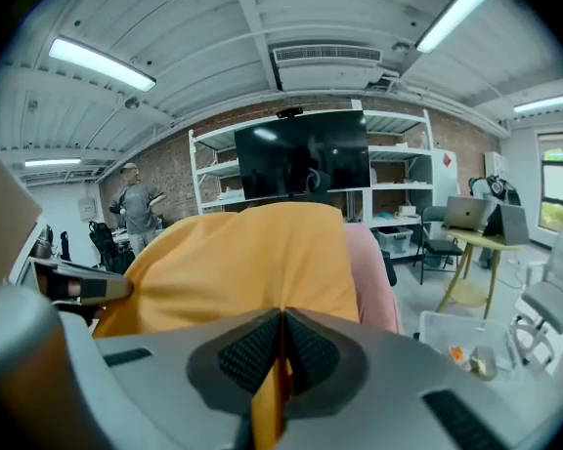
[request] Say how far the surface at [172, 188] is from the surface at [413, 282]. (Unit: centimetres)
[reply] 382 centimeters
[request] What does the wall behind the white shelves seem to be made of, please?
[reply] It seems to be made of brick.
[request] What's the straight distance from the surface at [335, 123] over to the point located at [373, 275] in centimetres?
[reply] 131 centimeters
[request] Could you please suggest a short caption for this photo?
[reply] Gripper holding cloth in a workshop
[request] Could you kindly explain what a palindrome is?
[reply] A palindrome is a word or phrase that reads the same forwards and backwards, such as "level".
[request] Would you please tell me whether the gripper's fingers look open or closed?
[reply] The gripper looks closed, with its fingertips pinched together around some orange-yellow material.
